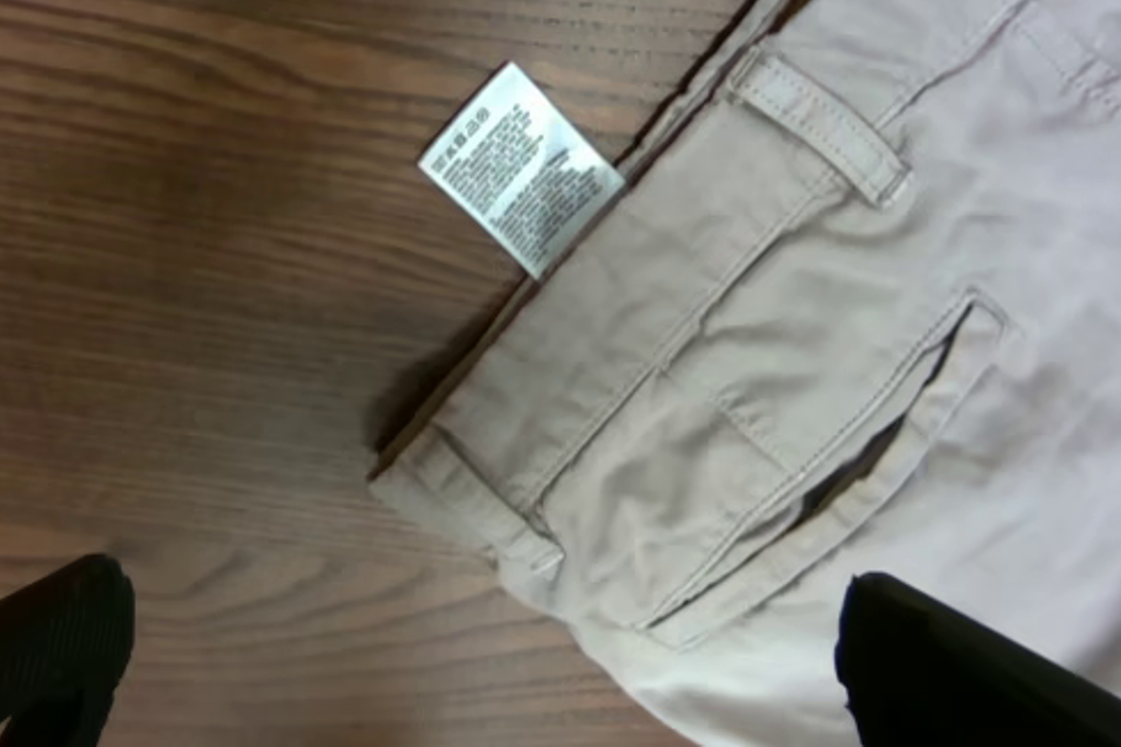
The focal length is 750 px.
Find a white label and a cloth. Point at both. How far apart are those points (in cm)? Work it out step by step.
White label: at (512, 161), depth ≈ 20.3 cm
Cloth: at (897, 262), depth ≈ 22.0 cm
Offset in the image plane ≈ 11.8 cm
Depth offset = 22.0 - 20.3 = 1.7 cm
Total distance = √(offset in the image plane² + depth offset²) = √(11.8² + 1.7²) = 11.9 cm
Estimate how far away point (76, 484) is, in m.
0.23
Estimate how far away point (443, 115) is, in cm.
19.8
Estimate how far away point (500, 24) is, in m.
0.19
